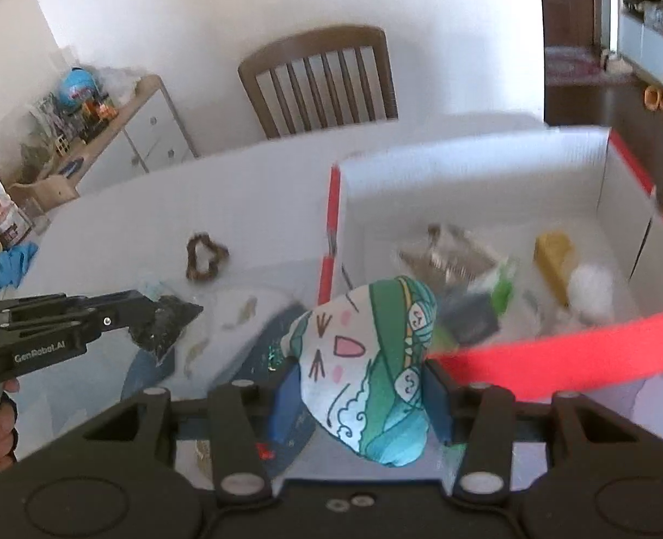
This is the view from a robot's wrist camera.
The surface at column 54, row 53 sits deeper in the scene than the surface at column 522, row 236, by 27.2 inches.
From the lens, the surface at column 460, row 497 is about 2.1 inches away.
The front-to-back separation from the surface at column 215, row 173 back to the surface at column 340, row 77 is 20.2 inches.
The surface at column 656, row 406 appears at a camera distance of 9.5 inches.
